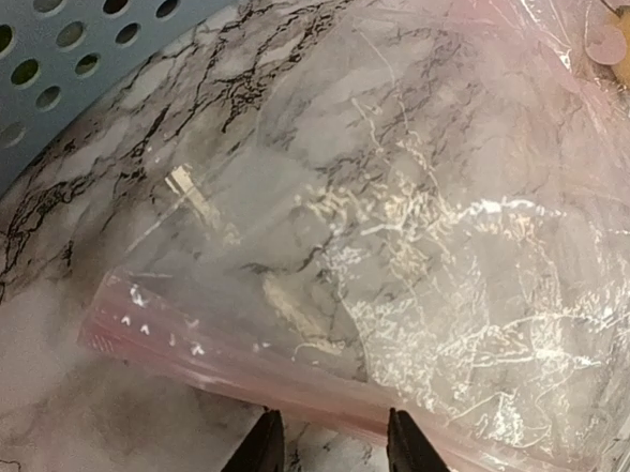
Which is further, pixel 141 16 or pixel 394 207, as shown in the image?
pixel 394 207

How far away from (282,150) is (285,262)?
3.7 centimetres

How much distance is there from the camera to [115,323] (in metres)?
0.099

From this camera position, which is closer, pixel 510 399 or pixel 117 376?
pixel 117 376

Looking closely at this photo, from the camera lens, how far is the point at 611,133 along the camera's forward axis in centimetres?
16.2

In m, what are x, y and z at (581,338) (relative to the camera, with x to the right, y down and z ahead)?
(0.130, 0.050, 0.139)

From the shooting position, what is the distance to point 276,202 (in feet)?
0.377

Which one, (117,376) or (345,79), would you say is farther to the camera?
(345,79)

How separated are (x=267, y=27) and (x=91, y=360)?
0.433 feet

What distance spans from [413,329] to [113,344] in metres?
0.100

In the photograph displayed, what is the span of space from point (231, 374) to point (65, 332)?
5.7cm

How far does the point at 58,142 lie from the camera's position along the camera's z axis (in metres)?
0.101

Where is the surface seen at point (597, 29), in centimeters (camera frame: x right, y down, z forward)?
(20.5, -15.4, 17.9)

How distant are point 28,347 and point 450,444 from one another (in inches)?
6.18

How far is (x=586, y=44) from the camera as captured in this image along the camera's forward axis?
0.556ft

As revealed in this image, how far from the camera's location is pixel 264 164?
11.5cm

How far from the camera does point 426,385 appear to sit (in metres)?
0.119

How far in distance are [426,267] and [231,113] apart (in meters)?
0.086

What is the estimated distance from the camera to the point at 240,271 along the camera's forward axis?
0.362ft

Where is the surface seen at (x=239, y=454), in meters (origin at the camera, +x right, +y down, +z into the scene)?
(-0.017, 0.048, 0.069)

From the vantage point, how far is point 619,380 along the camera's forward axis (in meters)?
0.145
